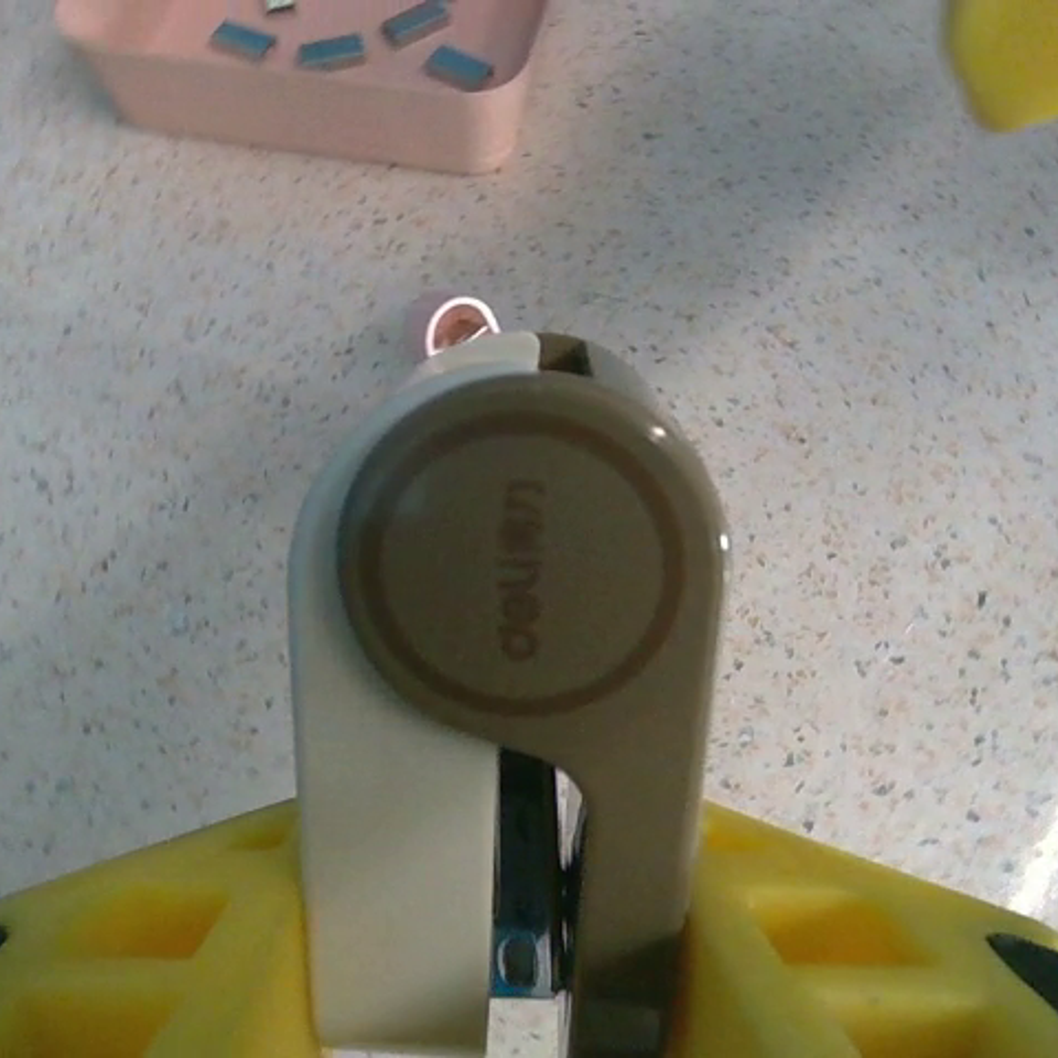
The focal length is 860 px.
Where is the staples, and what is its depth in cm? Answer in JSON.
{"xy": [329, 49], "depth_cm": 35.7}
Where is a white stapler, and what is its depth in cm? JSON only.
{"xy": [512, 596], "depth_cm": 5.5}
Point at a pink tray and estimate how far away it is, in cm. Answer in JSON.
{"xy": [325, 122], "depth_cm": 31.7}
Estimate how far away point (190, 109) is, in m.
0.328
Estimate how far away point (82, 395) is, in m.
0.301
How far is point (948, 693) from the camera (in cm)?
24.8
